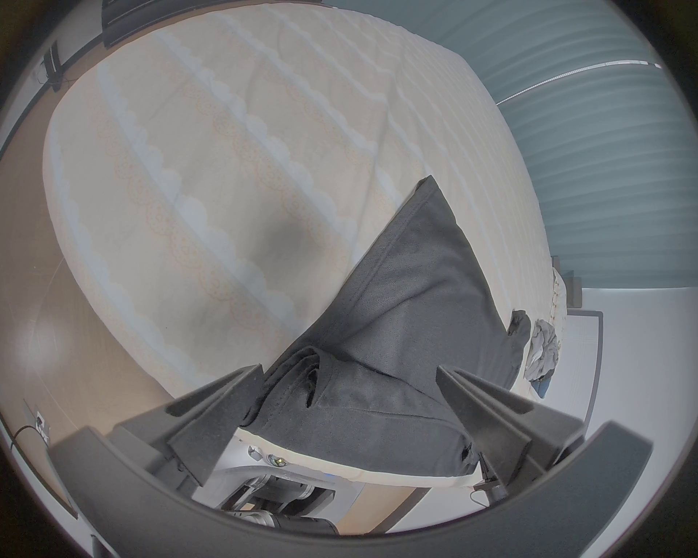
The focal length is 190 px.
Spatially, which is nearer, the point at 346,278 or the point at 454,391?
the point at 454,391

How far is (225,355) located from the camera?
108 millimetres

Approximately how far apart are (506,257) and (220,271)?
19.34 inches

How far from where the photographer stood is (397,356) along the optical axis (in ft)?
0.559

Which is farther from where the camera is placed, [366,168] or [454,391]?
[366,168]

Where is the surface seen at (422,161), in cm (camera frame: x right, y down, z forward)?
(9.4, -14.6, 20.1)

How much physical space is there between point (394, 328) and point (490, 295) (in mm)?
217

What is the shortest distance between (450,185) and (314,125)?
197 millimetres

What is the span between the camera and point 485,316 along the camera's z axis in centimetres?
26.2

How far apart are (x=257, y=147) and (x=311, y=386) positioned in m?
0.184

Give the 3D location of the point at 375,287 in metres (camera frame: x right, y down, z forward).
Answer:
(0.023, 0.007, 0.157)

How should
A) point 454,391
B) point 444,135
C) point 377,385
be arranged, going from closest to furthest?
point 454,391 < point 377,385 < point 444,135

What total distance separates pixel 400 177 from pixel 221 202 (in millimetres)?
168

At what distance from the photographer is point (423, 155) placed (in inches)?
7.98

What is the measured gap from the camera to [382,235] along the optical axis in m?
0.165

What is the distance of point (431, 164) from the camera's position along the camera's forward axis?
0.687 ft

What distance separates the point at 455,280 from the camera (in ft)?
0.702

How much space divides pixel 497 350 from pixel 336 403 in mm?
350

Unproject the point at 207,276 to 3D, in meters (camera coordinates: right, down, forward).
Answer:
(-0.089, -0.002, 0.103)

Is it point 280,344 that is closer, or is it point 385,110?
point 280,344

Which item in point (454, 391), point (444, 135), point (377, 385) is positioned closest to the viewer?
point (454, 391)

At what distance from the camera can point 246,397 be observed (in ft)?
0.244

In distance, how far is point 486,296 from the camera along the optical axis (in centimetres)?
25.8
